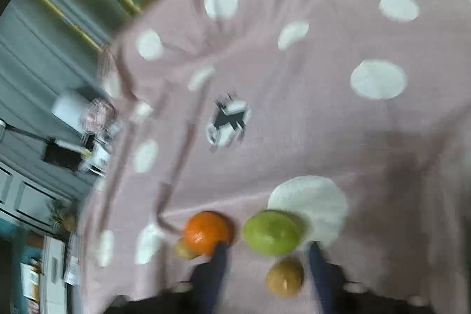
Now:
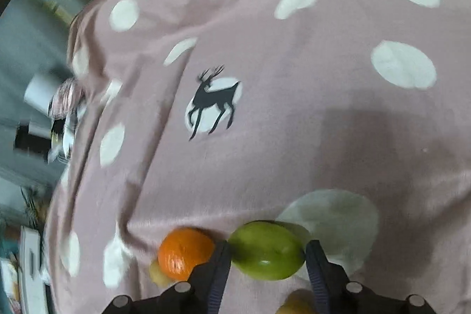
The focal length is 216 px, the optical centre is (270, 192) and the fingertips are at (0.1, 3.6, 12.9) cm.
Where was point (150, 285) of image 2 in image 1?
[174, 260]
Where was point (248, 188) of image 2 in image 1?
[254, 185]
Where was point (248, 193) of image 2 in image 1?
[254, 188]
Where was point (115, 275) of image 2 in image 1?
[146, 254]
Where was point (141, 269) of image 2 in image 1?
[168, 248]
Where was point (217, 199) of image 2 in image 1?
[231, 192]
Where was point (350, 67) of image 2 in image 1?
[333, 87]
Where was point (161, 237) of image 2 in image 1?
[187, 219]
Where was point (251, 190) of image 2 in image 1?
[256, 186]
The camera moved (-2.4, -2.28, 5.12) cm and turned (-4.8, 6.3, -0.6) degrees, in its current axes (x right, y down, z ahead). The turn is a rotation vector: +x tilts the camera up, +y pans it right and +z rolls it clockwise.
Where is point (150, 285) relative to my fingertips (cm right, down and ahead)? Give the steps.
Same point in image 1: (174, 260)
Lens distortion: too large to triangulate
Depth by eye: about 15.6 cm
Right of the camera: about -10.6 cm
Down from the camera: about 8.2 cm
From the fingertips = (right, down, depth) - fingertips = (-10.6, 8.2, 15.6) - (0.1, 3.6, 12.9) = (-10.7, 4.6, 2.7) cm
Would the fingertips close on that exact spot? no
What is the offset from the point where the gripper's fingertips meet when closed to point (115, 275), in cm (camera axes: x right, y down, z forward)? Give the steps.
Same point in image 1: (146, 254)
Lens distortion: too large to triangulate
Depth by eye: about 14.6 cm
Right of the camera: about -13.8 cm
Down from the camera: about 7.4 cm
From the fingertips = (right, down, depth) - fingertips = (-13.8, 7.4, 14.6) - (0.1, 3.6, 12.9) = (-13.9, 3.8, 1.7) cm
Would the fingertips close on that exact spot? no
